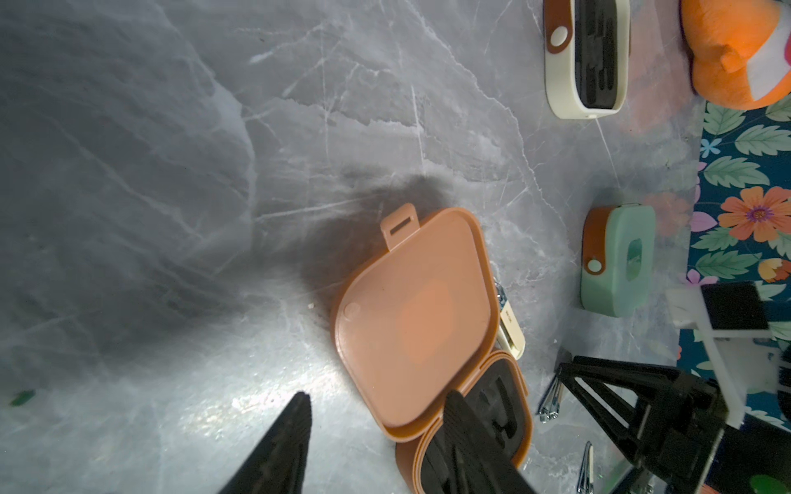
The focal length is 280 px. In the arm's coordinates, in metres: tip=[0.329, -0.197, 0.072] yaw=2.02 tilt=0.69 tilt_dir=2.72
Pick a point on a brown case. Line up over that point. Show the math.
Brown case: pixel (415, 311)
Spot straight below the gripper: (340, 364)
Offset right in the image ~ 0.047 m
Offset up in the image ~ 0.015 m
Image right, in the arm's axes = (cos(yaw), sin(yaw)) = (cos(2.02), sin(2.02)) = (-0.434, 0.901)
Image up, in the arm's axes = (-sin(yaw), cos(yaw)) = (-0.901, -0.434)
Move = offset right * image right + offset up * image up = 0.047 * (-0.434, 0.901) + 0.015 * (-0.901, -0.434) = (-0.034, 0.036) m
Target = tip + move = (0.329, -0.197) + (-0.034, 0.036) = (0.295, -0.161) m
Distance to move = sqrt((-0.034)**2 + 0.036**2) = 0.050 m
Lined up to begin with (within 0.02 m)? 0.050 >= 0.02, so no
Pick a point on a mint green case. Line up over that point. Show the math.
Mint green case: pixel (616, 290)
Spot straight below the gripper: (340, 364)
Offset right in the image ~ 0.293 m
Offset up in the image ~ 0.002 m
Image right, in the arm's axes = (cos(yaw), sin(yaw)) = (cos(2.02), sin(2.02)) = (-0.434, 0.901)
Image up, in the arm's axes = (-sin(yaw), cos(yaw)) = (-0.901, -0.434)
Move = offset right * image right + offset up * image up = 0.293 * (-0.434, 0.901) + 0.002 * (-0.901, -0.434) = (-0.129, 0.263) m
Target = tip + move = (0.329, -0.197) + (-0.129, 0.263) = (0.200, 0.066) m
Distance to move = sqrt((-0.129)**2 + 0.263**2) = 0.293 m
Lined up to begin with (within 0.02 m)? 0.293 >= 0.02, so no
